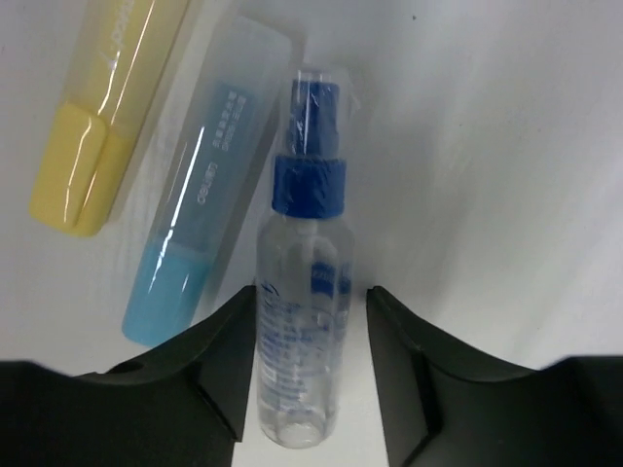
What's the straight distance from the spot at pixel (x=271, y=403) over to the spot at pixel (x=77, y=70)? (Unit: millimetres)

123 mm

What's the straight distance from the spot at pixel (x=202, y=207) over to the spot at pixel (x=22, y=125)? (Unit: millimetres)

66 mm

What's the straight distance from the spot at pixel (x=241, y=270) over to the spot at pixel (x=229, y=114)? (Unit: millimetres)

58 mm

